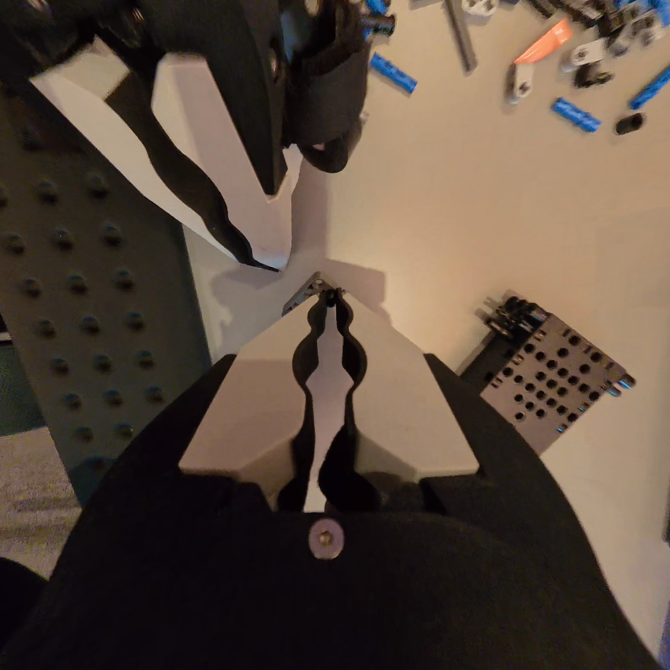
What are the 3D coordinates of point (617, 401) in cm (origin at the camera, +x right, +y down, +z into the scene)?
(17.8, 4.2, 20.0)

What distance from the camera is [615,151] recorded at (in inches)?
6.13

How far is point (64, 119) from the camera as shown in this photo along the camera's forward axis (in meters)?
0.095

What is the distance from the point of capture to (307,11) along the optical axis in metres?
0.083

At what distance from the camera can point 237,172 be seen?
0.095 meters

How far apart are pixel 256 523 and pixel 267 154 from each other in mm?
90

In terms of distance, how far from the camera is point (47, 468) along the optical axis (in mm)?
1079

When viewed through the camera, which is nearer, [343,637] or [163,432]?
[343,637]

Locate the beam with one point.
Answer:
[305, 294]

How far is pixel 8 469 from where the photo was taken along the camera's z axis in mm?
1076

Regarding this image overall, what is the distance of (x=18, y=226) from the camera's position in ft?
0.468

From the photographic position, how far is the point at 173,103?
0.078m

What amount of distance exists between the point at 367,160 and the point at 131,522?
0.166m

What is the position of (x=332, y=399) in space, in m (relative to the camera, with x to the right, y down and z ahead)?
(-0.002, 0.040, 0.197)

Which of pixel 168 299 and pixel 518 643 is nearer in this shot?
pixel 518 643

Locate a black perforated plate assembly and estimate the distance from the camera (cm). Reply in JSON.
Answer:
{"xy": [547, 375], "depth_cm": 16.7}

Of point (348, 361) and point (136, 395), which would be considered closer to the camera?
point (348, 361)

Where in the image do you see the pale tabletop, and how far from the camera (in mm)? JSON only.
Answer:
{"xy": [460, 212], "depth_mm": 164}

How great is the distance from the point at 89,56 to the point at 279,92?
0.058 m

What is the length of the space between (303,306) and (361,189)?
8.1 centimetres
